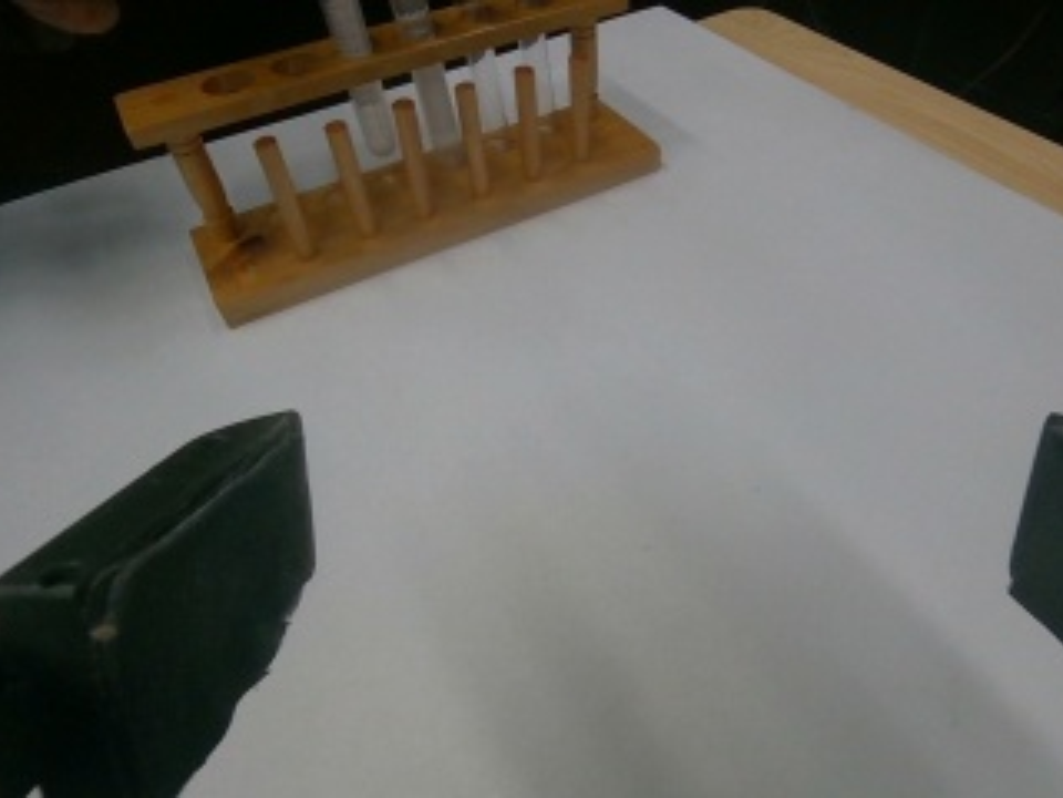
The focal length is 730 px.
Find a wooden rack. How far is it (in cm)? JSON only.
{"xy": [287, 251], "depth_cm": 34.5}
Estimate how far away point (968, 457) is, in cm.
26.9
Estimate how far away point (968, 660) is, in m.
0.22
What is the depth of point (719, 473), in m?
0.27
